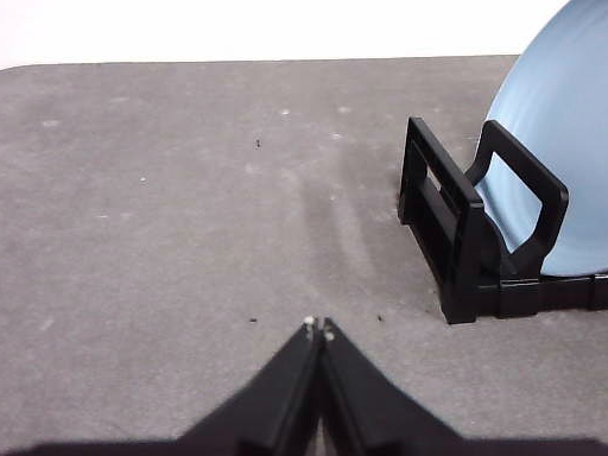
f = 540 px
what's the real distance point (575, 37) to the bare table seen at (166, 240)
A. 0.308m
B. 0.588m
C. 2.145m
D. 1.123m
A. 0.308m
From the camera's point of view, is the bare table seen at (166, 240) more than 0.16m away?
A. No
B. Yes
B. Yes
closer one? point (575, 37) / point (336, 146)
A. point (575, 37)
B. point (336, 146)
A. point (575, 37)
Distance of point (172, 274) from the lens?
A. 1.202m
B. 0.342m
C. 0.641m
B. 0.342m
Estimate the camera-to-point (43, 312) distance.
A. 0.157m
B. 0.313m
B. 0.313m
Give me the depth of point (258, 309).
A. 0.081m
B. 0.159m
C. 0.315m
C. 0.315m
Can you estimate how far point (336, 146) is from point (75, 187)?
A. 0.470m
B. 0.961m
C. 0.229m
C. 0.229m
